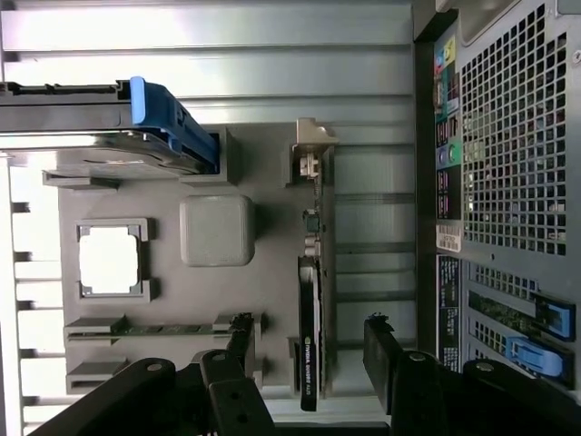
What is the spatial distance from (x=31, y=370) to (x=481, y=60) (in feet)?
1.318

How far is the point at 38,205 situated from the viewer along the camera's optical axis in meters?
0.287

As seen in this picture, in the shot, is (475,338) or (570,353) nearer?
(570,353)

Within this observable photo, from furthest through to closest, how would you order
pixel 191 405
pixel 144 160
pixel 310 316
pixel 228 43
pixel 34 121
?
1. pixel 228 43
2. pixel 310 316
3. pixel 144 160
4. pixel 34 121
5. pixel 191 405

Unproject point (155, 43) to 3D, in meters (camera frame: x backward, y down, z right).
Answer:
(-0.282, -0.143, -0.107)

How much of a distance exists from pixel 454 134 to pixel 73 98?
0.221 meters

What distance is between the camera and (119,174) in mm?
235

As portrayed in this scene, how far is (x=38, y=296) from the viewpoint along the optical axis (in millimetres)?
290

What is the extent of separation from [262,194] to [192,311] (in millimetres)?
108

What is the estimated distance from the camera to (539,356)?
155mm

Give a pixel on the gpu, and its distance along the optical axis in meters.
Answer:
[311, 310], 0.209 meters

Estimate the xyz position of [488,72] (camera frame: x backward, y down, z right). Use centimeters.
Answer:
(-19.7, -8.4, 11.1)

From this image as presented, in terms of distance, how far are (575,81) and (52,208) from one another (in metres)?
0.342

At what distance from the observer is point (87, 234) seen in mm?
267

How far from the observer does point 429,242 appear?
27.2 centimetres

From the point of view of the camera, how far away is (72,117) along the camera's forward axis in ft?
0.430

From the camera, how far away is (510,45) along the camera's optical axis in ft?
0.583

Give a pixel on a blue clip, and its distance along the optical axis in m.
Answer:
(168, 118), 0.137 m

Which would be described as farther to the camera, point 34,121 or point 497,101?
point 497,101

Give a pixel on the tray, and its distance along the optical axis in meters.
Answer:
(272,272), 0.284 meters
